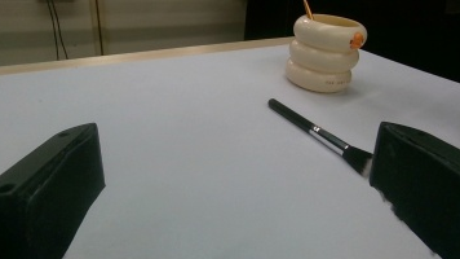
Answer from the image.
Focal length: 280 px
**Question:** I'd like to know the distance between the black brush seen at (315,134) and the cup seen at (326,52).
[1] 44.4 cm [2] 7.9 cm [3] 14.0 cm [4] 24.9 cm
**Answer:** [3] 14.0 cm

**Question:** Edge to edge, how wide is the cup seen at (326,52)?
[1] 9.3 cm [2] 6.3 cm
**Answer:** [1] 9.3 cm

